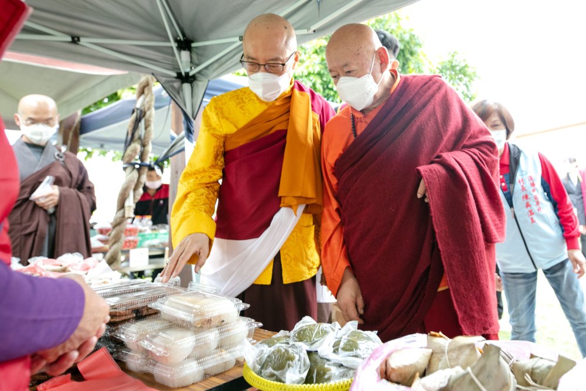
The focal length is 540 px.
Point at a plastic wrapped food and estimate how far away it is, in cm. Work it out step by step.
Position in the image: (200, 309)
Edges: (151, 306), (247, 307)
Span in the image = √((247 − 151)² + (307 − 306)²) = 96 px
Actual span ≈ 19.5 cm
Distance = focal length × actual span ÷ span in the image = 540 × 19.5 ÷ 96 = 109.7 cm
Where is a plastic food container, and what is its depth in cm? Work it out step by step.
Position in the image: (196, 340)
Edges: (143, 347), (261, 325)
Span in the image = √((261 − 143)² + (347 − 325)²) = 120 px
Actual span ≈ 23.0 cm
Distance = focal length × actual span ÷ span in the image = 540 × 23.0 ÷ 120 = 103.5 cm
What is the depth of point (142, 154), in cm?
339.9
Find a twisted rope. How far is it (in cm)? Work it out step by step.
Position in the image: (132, 170)
Edges: (114, 269), (149, 75)
Span in the image = √((149 − 114)² + (269 − 75)²) = 197 px
Actual span ≈ 118.2 cm
Distance = focal length × actual span ÷ span in the image = 540 × 118.2 ÷ 197 = 324.0 cm
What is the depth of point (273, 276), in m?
1.538
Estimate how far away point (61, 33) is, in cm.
204.8
